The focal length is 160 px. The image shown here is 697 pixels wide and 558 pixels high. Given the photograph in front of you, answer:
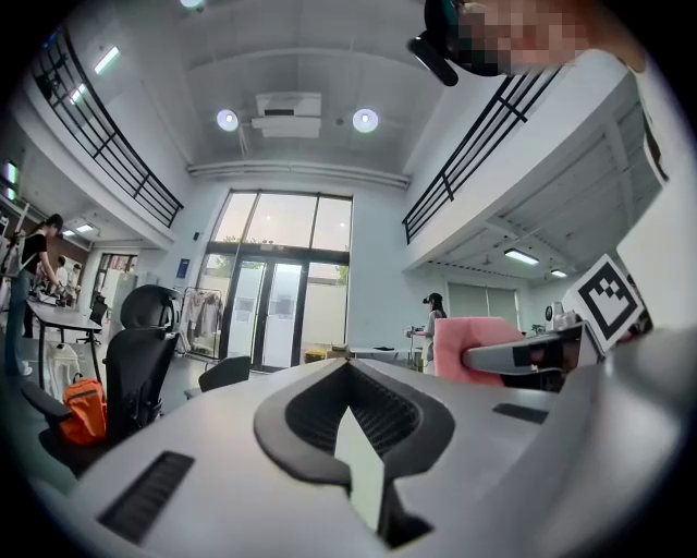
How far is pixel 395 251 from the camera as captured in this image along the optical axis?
12.464ft

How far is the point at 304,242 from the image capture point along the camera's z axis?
3.83 m

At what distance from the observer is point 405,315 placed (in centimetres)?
340.8

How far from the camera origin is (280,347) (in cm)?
312.8

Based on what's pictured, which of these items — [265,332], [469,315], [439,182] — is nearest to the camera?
[439,182]

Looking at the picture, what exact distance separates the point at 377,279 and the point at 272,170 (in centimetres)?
388.0

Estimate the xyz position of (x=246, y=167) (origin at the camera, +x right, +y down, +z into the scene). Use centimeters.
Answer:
(-264.4, -295.8, 345.5)

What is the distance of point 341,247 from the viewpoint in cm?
392.1

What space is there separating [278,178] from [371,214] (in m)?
2.73

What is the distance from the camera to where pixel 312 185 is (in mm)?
4058

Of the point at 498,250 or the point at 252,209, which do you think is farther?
the point at 252,209

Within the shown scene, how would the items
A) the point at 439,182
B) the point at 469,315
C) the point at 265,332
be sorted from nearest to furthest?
the point at 439,182 → the point at 265,332 → the point at 469,315

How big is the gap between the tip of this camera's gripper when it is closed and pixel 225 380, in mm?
1299

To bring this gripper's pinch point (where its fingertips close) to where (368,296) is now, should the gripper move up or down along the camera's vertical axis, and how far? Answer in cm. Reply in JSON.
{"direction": "down", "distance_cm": 31.5}

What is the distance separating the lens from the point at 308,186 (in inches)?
161.43

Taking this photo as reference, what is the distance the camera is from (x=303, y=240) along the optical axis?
3.84 meters

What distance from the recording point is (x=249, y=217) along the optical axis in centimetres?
380.3

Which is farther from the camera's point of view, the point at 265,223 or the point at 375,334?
the point at 265,223

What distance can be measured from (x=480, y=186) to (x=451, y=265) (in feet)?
8.42

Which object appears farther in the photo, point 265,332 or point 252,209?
point 252,209

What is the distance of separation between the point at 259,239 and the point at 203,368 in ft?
10.06

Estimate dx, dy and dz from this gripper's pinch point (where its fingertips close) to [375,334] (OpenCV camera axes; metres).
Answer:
(0.559, 1.056, 3.119)

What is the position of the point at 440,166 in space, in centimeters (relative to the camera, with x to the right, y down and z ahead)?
(184.4, -224.3, 263.1)

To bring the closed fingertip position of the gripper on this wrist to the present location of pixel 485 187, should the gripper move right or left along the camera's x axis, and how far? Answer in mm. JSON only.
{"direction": "right", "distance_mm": 1694}

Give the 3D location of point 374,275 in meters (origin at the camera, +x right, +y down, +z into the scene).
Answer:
(0.587, -0.093, 3.567)

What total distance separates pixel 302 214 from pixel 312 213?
0.845 feet

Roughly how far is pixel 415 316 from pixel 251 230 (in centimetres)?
443.5
